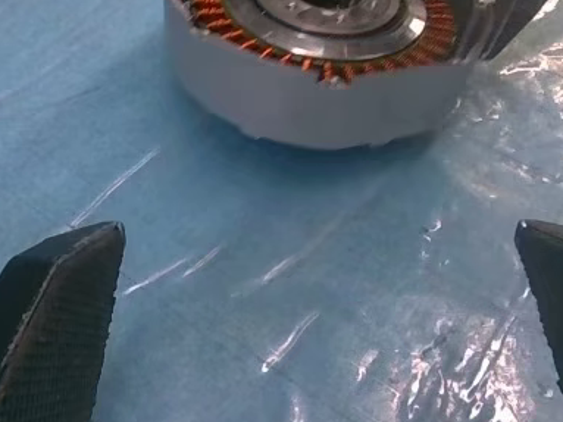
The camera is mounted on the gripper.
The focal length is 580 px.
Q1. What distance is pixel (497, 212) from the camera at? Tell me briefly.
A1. 0.164 m.

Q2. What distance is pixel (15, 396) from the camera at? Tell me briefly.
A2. 0.062 m.

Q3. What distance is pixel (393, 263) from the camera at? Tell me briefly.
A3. 0.155 m.

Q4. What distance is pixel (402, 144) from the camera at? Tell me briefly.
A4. 0.175 m.

